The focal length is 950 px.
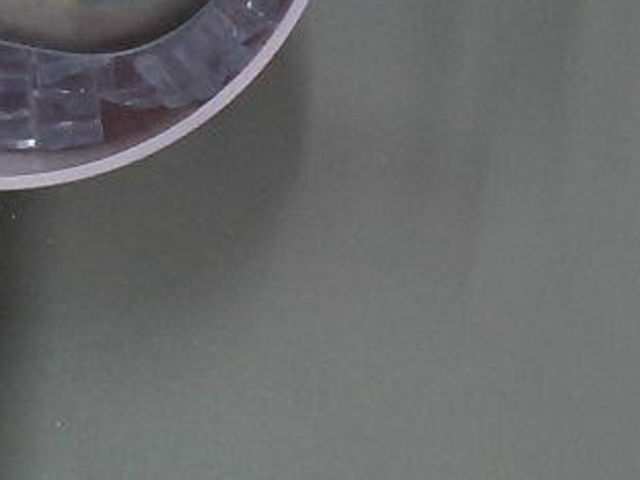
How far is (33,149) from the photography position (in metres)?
0.313

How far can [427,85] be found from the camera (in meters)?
0.375

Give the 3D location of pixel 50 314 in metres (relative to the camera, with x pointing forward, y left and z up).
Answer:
(0.358, 0.101, -0.028)

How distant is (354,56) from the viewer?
37.2cm

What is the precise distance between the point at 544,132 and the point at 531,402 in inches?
4.23

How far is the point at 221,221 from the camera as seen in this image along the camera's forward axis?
1.199 feet

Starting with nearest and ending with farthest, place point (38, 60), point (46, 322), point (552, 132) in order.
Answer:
1. point (38, 60)
2. point (46, 322)
3. point (552, 132)

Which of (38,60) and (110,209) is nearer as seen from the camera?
(38,60)

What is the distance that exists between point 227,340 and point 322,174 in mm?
74

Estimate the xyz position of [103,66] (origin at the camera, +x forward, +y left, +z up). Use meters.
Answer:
(0.307, 0.068, 0.054)

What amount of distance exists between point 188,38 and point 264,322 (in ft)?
0.405

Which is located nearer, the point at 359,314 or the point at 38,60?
the point at 38,60

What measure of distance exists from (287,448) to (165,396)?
5.1 cm

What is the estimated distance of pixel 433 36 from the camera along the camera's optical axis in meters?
0.376

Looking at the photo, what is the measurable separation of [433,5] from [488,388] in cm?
15.1

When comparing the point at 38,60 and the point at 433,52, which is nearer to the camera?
the point at 38,60

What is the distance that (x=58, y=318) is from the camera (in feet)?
1.174

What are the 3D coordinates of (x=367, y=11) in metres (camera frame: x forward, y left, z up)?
(0.373, -0.018, 0.087)

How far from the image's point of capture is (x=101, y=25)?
0.273 m

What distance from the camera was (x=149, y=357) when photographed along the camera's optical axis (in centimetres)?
36.2

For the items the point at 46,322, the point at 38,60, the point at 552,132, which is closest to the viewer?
the point at 38,60

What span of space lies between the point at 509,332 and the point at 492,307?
0.012 meters

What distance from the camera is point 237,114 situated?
14.44 inches
